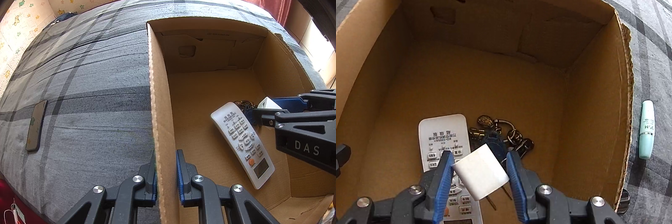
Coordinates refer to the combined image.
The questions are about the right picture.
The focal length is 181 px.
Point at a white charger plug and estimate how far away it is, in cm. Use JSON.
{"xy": [481, 174], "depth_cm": 10.6}
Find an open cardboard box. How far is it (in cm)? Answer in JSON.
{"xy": [346, 81], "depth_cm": 12.0}
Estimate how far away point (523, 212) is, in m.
0.07
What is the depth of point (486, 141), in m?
0.17
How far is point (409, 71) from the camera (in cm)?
20.8
